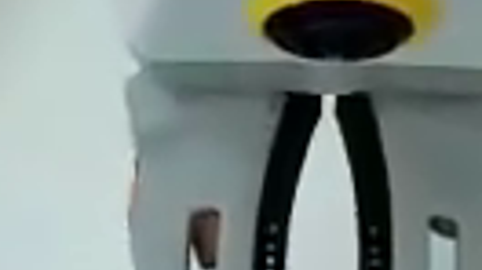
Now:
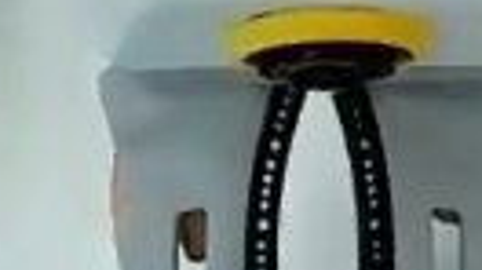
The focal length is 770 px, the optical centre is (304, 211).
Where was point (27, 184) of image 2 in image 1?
out of view
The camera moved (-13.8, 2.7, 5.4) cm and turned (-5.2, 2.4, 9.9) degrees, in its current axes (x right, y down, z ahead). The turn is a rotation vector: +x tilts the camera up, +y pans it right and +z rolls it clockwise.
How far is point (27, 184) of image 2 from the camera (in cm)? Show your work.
In image 1: out of view, so can't triangulate
Estimated depth ≈ 33.2 cm
